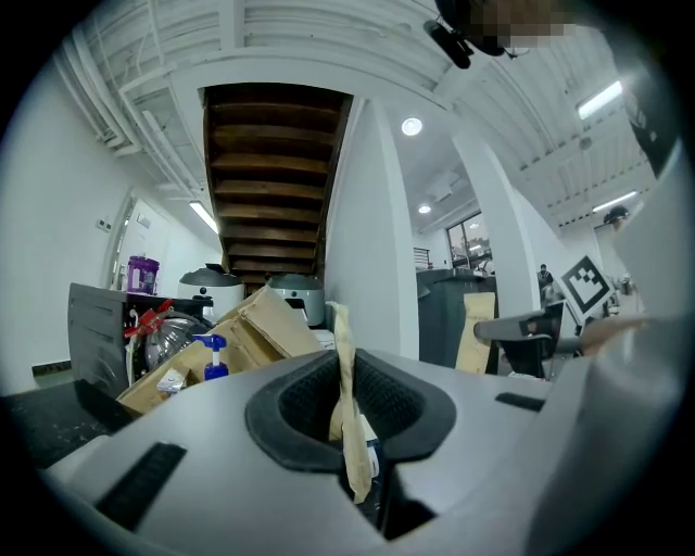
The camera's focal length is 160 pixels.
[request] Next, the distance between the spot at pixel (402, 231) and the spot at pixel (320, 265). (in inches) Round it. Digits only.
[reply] 72
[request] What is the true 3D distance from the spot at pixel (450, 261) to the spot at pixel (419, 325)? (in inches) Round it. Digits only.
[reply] 272
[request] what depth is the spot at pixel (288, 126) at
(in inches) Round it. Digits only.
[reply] 45
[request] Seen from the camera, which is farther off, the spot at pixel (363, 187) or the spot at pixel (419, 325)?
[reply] spot at pixel (363, 187)
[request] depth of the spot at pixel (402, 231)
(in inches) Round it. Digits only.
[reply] 27
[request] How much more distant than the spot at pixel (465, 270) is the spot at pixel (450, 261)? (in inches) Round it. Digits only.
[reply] 220
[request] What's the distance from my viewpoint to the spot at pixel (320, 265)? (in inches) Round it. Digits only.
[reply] 94
